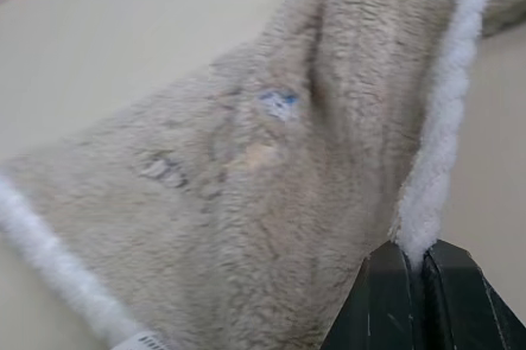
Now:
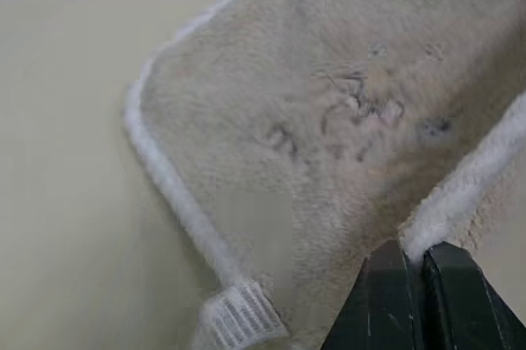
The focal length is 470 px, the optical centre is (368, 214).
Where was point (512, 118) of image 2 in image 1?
moved
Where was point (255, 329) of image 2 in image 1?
moved
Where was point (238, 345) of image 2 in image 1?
moved
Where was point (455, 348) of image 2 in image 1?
on the gripper
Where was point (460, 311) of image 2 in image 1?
on the gripper
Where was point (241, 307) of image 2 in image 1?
moved
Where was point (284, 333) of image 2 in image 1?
moved
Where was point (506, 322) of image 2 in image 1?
on the gripper
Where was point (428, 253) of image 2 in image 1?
on the gripper
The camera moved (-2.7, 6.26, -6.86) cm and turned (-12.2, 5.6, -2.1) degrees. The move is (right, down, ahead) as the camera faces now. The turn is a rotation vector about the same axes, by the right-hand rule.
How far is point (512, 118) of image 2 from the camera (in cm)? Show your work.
Match in image 1: it moved, so can't triangulate
Depth by eye ≈ 9.9 cm
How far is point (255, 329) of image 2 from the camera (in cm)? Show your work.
Match in image 1: it moved, so can't triangulate
Depth by eye ≈ 11.7 cm
